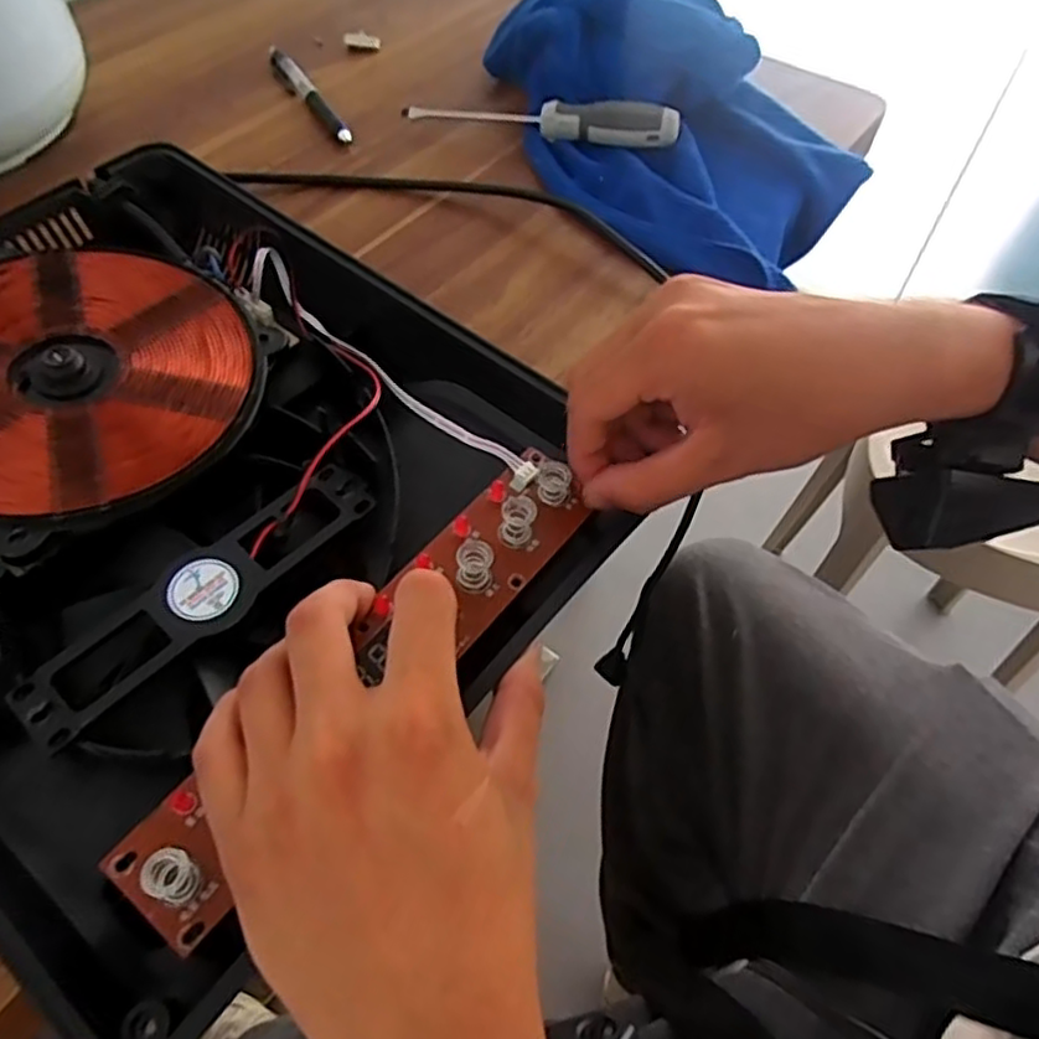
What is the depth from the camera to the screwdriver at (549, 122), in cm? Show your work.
Opposite edges: (404, 117), (680, 117)
Real size across the view ~ 18.3 cm
Size in the image = 680 - 404 = 276 px
Focal length ~ 760 px
Distance = focal length * real size / size in the image = 760 * 18.3 / 276 = 50.4 cm
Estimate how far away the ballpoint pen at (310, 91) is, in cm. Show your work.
Opposite edges: (269, 50), (351, 144)
Real size across the view ~ 9.1 cm
Size in the image = sqrt((351 - 269)**2 + (144 - 50)**2) = 125 px
Distance = focal length * real size / size in the image = 760 * 9.1 / 125 = 55.3 cm
